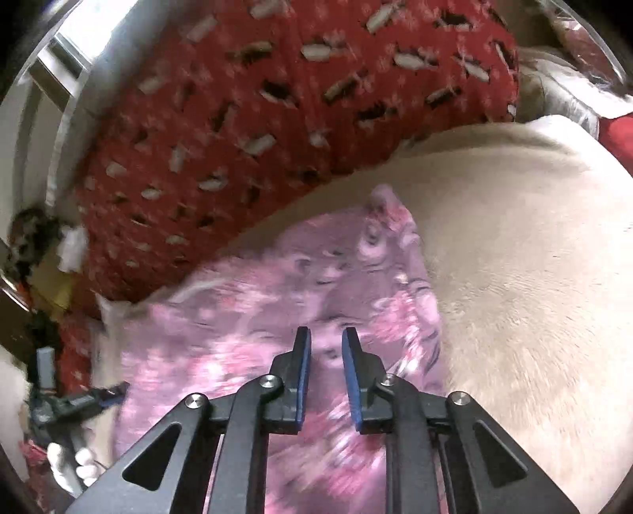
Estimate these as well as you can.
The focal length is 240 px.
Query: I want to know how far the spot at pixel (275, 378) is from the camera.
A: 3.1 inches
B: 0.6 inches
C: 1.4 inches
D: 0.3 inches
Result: A
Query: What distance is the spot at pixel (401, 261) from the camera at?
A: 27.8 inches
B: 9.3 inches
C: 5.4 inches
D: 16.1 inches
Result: C
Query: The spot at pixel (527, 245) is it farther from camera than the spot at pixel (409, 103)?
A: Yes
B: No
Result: B
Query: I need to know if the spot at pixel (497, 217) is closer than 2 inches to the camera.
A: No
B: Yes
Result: A
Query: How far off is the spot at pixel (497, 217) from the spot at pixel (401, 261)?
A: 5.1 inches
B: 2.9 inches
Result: B
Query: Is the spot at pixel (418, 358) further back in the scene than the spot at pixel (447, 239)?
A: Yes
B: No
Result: B
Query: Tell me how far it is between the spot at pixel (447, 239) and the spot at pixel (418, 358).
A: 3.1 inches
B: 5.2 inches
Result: A
